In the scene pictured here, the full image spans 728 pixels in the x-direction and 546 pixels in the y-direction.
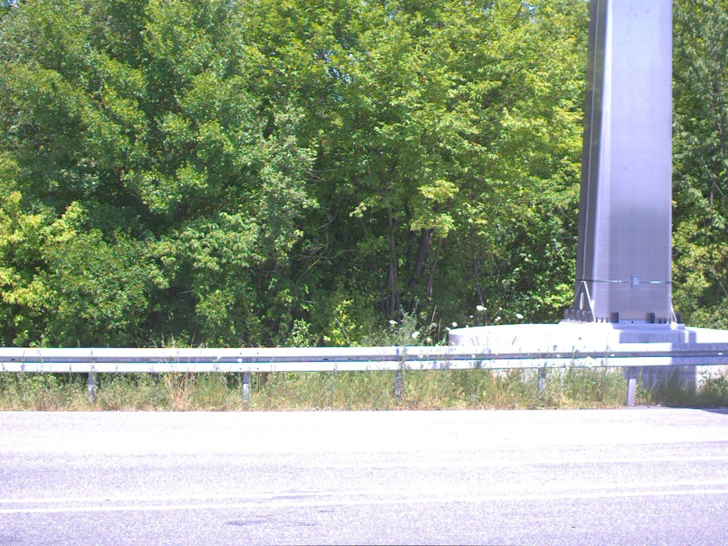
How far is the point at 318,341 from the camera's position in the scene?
78.1 ft

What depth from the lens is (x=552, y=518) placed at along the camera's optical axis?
990cm

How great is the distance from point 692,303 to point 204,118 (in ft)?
36.4

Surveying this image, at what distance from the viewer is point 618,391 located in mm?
21068

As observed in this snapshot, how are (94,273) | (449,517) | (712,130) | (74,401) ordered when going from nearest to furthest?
1. (449,517)
2. (74,401)
3. (94,273)
4. (712,130)

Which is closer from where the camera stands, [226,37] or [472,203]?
[226,37]

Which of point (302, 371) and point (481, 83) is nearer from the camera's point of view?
point (302, 371)

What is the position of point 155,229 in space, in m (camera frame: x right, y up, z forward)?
(-3.04, 0.63, 22.78)

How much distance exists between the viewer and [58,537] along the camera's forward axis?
9.08 meters

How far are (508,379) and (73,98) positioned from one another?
23.5ft

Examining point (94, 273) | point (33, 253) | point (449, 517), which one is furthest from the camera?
point (33, 253)

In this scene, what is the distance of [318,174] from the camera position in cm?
2199

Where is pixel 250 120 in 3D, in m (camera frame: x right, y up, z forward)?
(-1.59, 2.11, 21.78)

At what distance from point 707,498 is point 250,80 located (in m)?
12.2

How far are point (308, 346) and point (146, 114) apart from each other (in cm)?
448

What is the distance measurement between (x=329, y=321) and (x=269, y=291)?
1.18 m

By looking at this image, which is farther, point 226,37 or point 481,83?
point 481,83

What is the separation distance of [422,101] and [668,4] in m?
4.27

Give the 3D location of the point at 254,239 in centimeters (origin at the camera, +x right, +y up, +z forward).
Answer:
(-153, 46, 2167)

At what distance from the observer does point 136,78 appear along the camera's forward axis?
2178cm

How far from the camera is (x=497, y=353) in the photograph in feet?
67.9

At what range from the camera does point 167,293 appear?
23.0m

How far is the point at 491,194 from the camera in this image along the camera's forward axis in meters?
24.4
